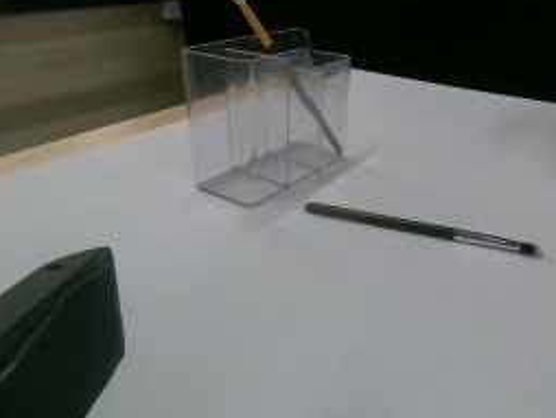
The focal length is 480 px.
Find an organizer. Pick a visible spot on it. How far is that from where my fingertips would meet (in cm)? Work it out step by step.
Where the fingertips would meet: pixel (347, 259), depth ≈ 11.2 cm
Organizer: pixel (268, 95), depth ≈ 30.6 cm
Forward = object depth − fingertip depth = 30.6 − 11.2 = 19.4 cm
Right of the fingertips ≈ -3.3 cm
Down from the fingertips ≈ -9.5 cm
Total distance = √(forward² + right² + down²) = √(19.4² + (-3.3)² + (-9.5)²) = 21.9 cm
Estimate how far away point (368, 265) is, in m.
0.277
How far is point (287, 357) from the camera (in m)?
0.213
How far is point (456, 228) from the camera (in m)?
0.306
